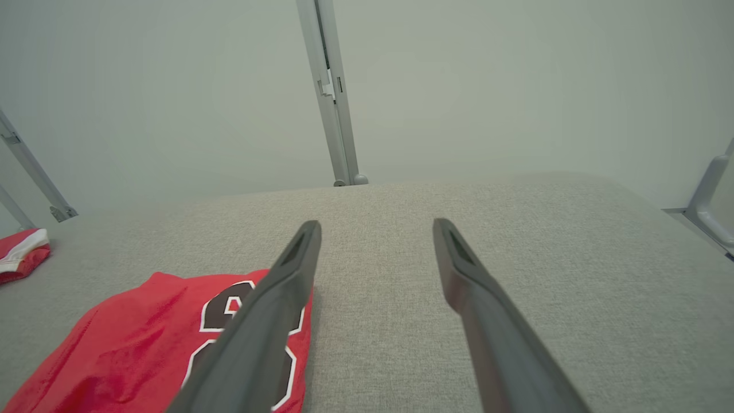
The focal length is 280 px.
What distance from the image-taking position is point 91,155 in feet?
2.744

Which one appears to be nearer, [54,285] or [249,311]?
[249,311]

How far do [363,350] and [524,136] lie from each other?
68.6 cm

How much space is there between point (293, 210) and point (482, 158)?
53.8 cm

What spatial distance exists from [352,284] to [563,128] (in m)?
0.691

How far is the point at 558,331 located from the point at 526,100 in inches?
23.77

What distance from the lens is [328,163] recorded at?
785 mm

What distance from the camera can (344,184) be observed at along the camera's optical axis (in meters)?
0.817

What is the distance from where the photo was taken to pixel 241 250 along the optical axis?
0.354 meters

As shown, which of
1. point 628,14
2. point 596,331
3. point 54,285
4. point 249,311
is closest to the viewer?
point 249,311

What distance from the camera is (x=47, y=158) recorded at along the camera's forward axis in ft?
2.805

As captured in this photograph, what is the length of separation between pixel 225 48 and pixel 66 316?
0.606 m

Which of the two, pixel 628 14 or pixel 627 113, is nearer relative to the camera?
pixel 628 14

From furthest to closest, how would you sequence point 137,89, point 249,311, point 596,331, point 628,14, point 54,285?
point 137,89 > point 628,14 > point 54,285 > point 596,331 > point 249,311

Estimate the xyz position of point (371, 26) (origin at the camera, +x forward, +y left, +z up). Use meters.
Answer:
(0.613, -0.013, 0.396)

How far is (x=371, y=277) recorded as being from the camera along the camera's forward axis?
290 millimetres

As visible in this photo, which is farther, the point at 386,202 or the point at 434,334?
the point at 386,202

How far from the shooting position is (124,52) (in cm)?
67.2

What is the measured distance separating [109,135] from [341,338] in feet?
3.168

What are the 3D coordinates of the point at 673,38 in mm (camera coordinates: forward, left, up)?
(555, -656, 361)

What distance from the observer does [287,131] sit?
2.440 ft

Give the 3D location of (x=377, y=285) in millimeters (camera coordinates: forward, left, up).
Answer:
(280, -12, -78)

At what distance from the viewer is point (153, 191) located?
2.906 feet
